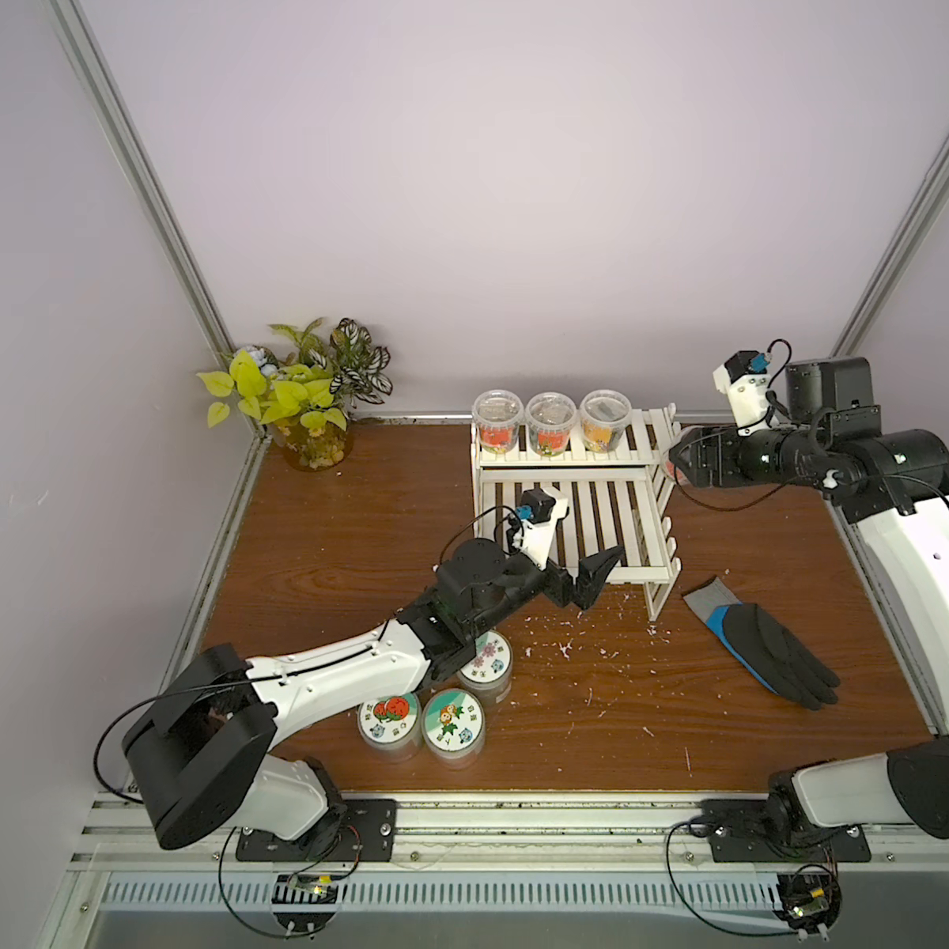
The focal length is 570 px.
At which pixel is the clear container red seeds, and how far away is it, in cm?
(497, 413), 77.1 cm
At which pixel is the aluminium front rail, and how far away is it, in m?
(447, 832), 0.764 m
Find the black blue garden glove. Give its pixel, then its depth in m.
(791, 670), 0.866 m
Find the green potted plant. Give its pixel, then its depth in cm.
(304, 388), 97.5 cm
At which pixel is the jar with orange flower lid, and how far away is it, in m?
(454, 721), 0.761 m
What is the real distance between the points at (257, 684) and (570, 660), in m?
0.55
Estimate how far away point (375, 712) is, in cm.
76.8
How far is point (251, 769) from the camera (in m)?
0.44
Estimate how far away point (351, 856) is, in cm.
73.5
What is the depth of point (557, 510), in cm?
64.7
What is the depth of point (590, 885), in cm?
71.6
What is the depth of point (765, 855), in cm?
73.0
